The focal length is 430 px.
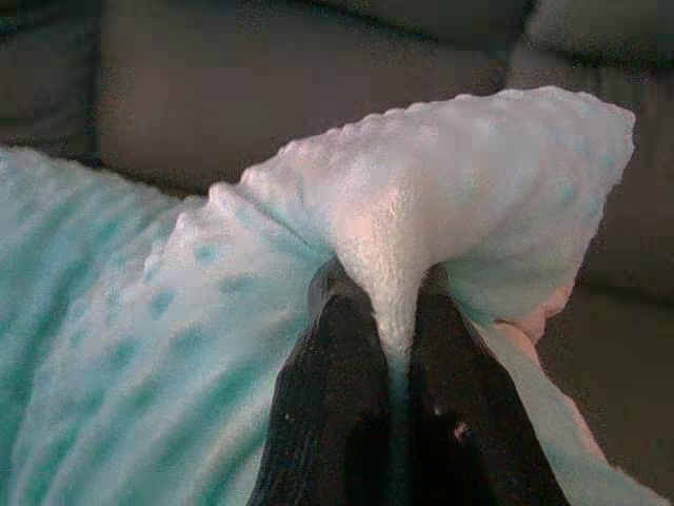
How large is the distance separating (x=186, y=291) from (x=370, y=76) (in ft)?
1.44

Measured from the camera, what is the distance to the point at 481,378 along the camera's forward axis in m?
0.06

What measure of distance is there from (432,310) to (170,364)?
0.07 meters

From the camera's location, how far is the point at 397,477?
2.60 inches

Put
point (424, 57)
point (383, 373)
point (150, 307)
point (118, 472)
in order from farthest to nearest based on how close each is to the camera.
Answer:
point (424, 57) > point (150, 307) > point (118, 472) > point (383, 373)

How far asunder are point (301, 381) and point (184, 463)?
4.3 centimetres

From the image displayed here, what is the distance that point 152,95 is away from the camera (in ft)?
1.76

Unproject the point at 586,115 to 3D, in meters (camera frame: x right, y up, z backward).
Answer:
(0.092, 0.049, -0.155)

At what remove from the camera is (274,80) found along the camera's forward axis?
504 mm

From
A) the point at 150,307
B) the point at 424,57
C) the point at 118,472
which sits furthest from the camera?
the point at 424,57

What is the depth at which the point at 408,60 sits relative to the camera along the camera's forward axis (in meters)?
0.49

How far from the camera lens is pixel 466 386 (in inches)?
2.40

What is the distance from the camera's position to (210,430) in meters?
0.09

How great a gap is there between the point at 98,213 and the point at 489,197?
6.11 inches

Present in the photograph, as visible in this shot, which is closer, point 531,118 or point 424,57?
point 531,118

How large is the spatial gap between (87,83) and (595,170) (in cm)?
63.0

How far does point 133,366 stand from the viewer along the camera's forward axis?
105mm

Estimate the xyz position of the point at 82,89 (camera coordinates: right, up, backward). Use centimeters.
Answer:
(-34.1, 21.5, -56.6)

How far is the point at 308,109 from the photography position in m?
0.50

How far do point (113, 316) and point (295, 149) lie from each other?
3.09 inches

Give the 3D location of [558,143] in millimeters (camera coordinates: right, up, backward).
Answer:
(70, 33, -133)

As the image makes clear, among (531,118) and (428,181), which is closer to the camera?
(428,181)

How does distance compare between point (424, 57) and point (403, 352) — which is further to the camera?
point (424, 57)
